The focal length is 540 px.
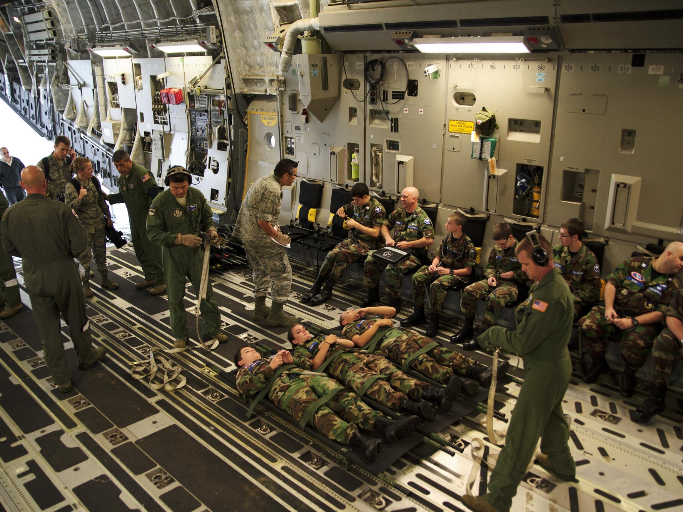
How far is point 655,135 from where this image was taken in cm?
487

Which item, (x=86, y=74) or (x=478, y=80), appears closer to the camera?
(x=478, y=80)

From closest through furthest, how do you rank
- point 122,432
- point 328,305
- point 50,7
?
point 122,432 → point 328,305 → point 50,7

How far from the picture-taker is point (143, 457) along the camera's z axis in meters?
4.04

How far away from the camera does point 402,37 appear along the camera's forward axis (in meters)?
5.98

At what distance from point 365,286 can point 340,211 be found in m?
1.13

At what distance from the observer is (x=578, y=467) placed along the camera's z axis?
3.83 m

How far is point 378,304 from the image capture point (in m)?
6.60

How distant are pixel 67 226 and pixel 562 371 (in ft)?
13.5

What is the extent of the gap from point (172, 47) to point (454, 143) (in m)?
5.50

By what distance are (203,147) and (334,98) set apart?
317 cm

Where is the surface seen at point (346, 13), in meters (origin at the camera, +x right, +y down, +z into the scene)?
(0.06, -2.84, 6.34)

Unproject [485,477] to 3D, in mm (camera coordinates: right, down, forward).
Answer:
(1007, 1548, 3754)

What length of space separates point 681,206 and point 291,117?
17.8 feet

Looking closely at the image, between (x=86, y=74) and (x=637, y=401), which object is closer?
(x=637, y=401)

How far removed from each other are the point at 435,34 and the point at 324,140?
2.53 m

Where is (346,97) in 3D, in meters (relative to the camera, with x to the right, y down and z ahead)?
(0.07, -2.18, 7.43)

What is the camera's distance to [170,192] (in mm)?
5370

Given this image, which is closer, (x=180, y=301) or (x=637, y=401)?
(x=637, y=401)

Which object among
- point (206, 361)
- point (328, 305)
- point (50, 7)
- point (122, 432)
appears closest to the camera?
point (122, 432)

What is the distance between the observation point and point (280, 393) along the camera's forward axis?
428cm

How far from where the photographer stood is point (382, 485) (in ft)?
12.1

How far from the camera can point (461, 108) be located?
6.20m
